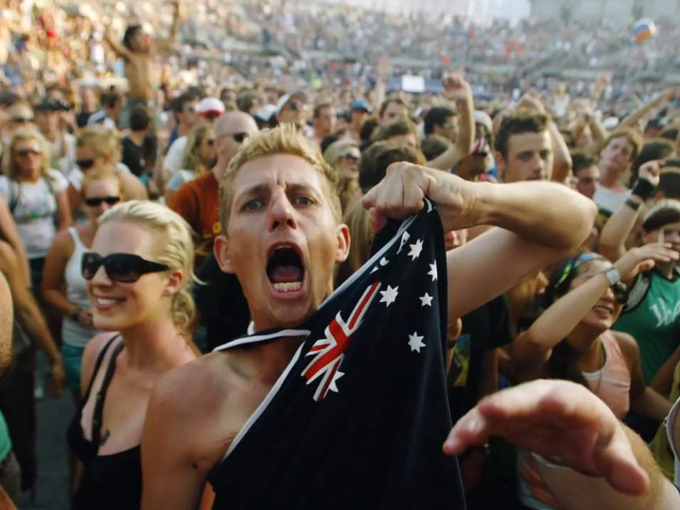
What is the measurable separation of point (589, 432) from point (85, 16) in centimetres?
2730

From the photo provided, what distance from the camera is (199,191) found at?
3975mm

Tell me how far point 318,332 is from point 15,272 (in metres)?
2.52

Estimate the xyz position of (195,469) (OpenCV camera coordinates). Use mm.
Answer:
(-348, 516, 1472)

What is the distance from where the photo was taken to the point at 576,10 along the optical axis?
5728 cm

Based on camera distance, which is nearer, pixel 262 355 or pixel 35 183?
pixel 262 355

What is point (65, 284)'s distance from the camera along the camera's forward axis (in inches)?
146

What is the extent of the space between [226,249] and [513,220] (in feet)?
2.60

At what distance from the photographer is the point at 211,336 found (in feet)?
10.6

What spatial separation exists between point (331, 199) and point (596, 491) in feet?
3.30

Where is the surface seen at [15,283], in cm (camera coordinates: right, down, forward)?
(-174, 15, 324)

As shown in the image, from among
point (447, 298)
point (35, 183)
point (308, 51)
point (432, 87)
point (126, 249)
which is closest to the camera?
point (447, 298)

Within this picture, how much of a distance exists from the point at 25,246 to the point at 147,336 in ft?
9.57

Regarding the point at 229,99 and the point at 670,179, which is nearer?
the point at 670,179

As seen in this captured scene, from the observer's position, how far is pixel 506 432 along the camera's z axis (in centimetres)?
99

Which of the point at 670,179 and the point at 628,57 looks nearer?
the point at 670,179

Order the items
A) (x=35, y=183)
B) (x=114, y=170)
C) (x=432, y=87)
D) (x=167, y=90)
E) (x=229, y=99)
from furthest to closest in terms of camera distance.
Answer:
(x=432, y=87), (x=167, y=90), (x=229, y=99), (x=35, y=183), (x=114, y=170)

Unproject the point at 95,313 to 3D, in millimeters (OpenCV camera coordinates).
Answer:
(-959, 231, 2377)

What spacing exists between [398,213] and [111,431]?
139 cm

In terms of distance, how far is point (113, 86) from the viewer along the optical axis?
13283 millimetres

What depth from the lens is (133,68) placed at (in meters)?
8.34

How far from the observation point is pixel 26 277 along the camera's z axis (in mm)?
3974

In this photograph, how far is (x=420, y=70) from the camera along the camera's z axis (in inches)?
1719
